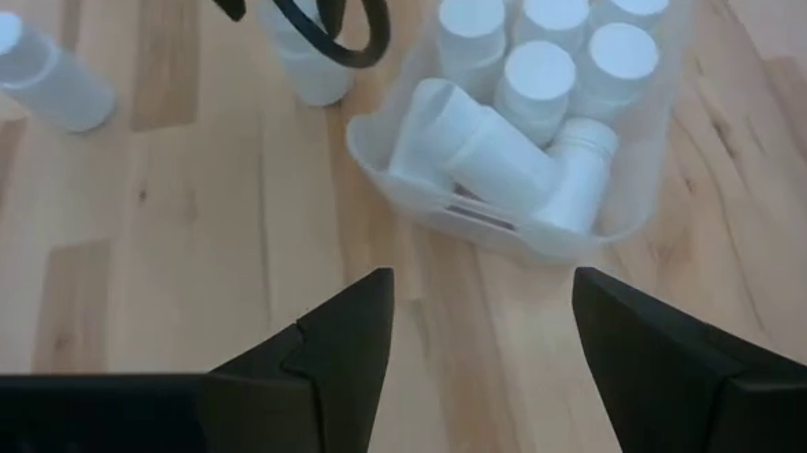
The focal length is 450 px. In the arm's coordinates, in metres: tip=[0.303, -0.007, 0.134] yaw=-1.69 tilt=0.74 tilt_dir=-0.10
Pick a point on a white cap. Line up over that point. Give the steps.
White cap: pixel (25, 48)
Where the gripper would land: (466, 342)
Offset right in the picture ~ -0.244 m
Offset up in the picture ~ 0.149 m
Picture right, in the arm's axes = (cos(yaw), sin(yaw)) = (cos(-1.69), sin(-1.69)) = (-0.119, -0.993)
Picture up, in the arm's axes = (-sin(yaw), cos(yaw)) = (0.993, -0.119)
Move = offset right * picture right + offset up * picture up = -0.244 * (-0.119, -0.993) + 0.149 * (0.993, -0.119) = (0.177, 0.225) m
Target = tip + move = (0.303, -0.007) + (0.177, 0.225) = (0.480, 0.218) m
Length of the move = sqrt(0.177**2 + 0.225**2) = 0.286 m
Lined up before moving (within 0.02 m)? 0.286 >= 0.02, so no
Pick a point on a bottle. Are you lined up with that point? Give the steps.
Bottle: pixel (47, 81)
Where the gripper would land: (466, 342)
Offset right in the picture ~ -0.247 m
Offset up in the picture ~ 0.142 m
Picture right, in the arm's axes = (cos(yaw), sin(yaw)) = (cos(-1.69), sin(-1.69)) = (-0.119, -0.993)
Picture up, in the arm's axes = (-sin(yaw), cos(yaw)) = (0.993, -0.119)
Move = offset right * picture right + offset up * picture up = -0.247 * (-0.119, -0.993) + 0.142 * (0.993, -0.119) = (0.170, 0.228) m
Target = tip + move = (0.303, -0.007) + (0.170, 0.228) = (0.473, 0.221) m
Length of the move = sqrt(0.170**2 + 0.228**2) = 0.284 m
Lined up (within 0.02 m)? 0.284 >= 0.02, so no
